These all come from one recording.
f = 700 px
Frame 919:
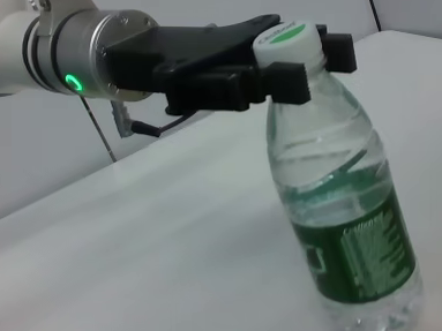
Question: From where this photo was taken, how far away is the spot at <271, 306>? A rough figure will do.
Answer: 499 mm.

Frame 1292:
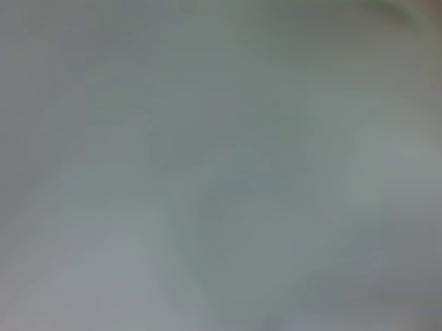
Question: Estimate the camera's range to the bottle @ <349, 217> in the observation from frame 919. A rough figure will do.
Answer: 363 mm.

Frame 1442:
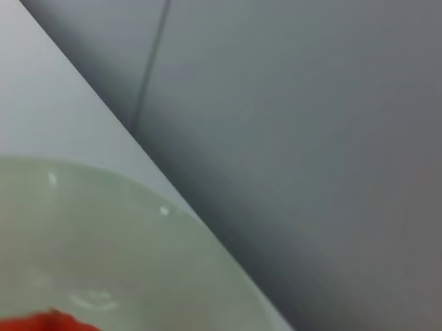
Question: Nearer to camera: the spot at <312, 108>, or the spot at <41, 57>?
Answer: The spot at <312, 108>.

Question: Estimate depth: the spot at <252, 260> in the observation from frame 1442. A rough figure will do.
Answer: 487 mm.

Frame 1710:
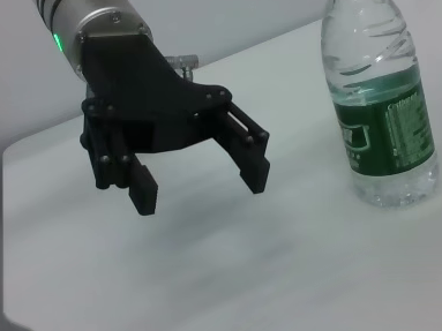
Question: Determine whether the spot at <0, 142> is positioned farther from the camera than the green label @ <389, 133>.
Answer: Yep.

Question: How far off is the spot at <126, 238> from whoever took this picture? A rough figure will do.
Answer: 567 mm.

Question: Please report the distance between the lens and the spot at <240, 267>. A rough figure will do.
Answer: 478 mm.

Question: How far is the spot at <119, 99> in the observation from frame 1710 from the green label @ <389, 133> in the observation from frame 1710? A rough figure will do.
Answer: 177 mm.

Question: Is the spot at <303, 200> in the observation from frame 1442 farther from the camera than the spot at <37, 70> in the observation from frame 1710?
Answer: Nope.

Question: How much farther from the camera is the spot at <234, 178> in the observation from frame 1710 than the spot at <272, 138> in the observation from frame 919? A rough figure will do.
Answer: 230 mm.

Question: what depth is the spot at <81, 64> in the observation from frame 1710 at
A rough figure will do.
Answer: 423 mm.

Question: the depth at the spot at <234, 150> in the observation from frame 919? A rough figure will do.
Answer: 773 mm.

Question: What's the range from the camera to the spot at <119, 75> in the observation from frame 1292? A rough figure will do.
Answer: 264 mm.

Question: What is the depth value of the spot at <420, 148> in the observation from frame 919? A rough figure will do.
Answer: 617 mm.

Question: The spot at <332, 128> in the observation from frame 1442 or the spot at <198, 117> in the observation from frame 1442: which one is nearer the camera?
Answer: The spot at <332, 128> in the observation from frame 1442.

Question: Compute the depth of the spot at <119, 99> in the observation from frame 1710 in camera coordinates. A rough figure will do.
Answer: 386 mm.

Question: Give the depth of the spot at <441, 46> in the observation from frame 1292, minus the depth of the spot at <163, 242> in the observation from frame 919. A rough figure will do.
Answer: -398 mm.

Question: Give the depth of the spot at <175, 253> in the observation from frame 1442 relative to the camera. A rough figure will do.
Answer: 383 mm.

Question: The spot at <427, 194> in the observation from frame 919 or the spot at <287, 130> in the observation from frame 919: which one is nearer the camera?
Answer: The spot at <287, 130> in the observation from frame 919.

